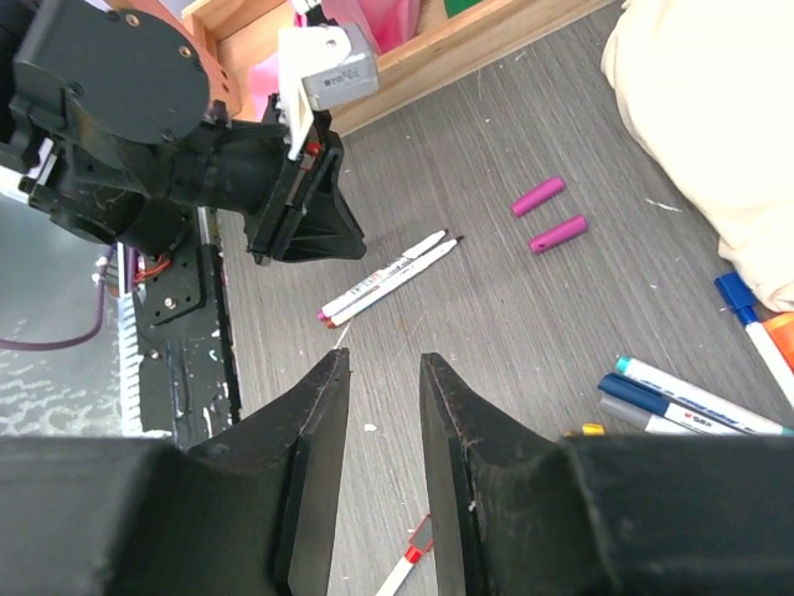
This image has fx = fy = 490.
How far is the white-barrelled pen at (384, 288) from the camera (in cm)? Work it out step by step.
Actual size ≈ 13.5 cm
Edge pixels: (327, 326), (461, 237)
Size in pixels = √((461 - 327)² + (326 - 237)²) = 161 px
Distance = focal length · actual size / size in pixels = 490 · 13.5 / 161 = 41.1 cm
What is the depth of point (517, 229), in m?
0.38
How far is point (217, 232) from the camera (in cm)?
51.2
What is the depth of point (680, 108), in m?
0.32
